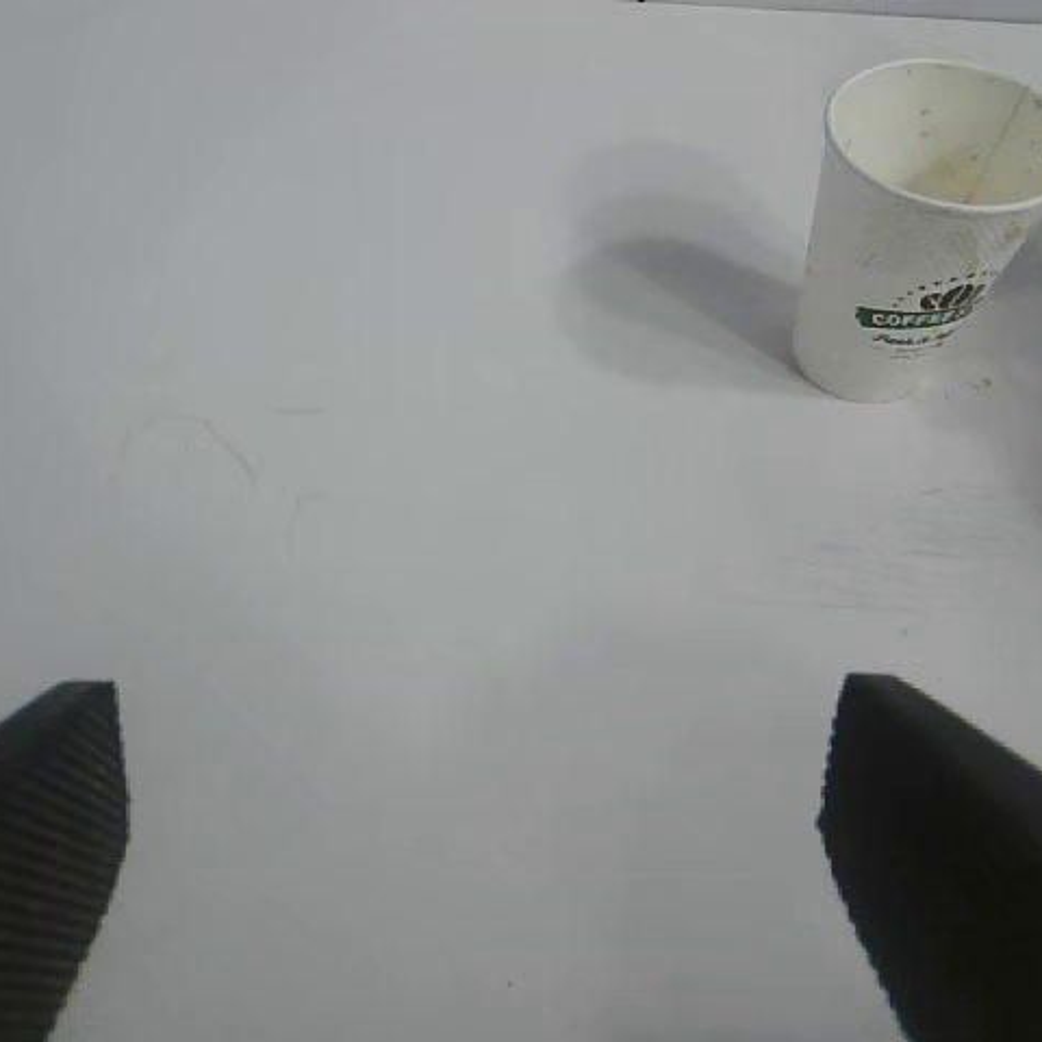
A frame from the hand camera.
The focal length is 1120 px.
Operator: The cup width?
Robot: Somewhere near 7.7 centimeters.
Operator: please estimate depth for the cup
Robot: 44.9 centimeters.
